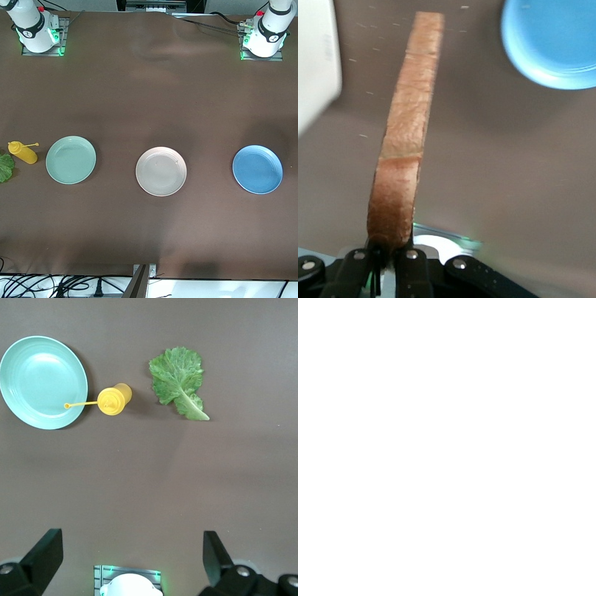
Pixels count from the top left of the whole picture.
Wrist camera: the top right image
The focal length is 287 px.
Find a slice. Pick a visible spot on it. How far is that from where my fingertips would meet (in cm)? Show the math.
Where the fingertips would meet: pixel (392, 232), depth: about 16.4 cm
Slice: pixel (406, 129), depth: about 12.8 cm
Forward = object depth - fingertip depth = 12.8 - 16.4 = -3.6 cm
Right of the fingertips: about 0.9 cm
Down from the fingertips: about -6.0 cm
Distance = sqrt(forward^2 + right^2 + down^2) = sqrt((-3.6)^2 + 0.9^2 + (-6.0)^2) = 7.1 cm
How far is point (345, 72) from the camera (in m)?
0.495
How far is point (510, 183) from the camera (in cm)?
56.3
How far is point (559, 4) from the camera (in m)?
0.366
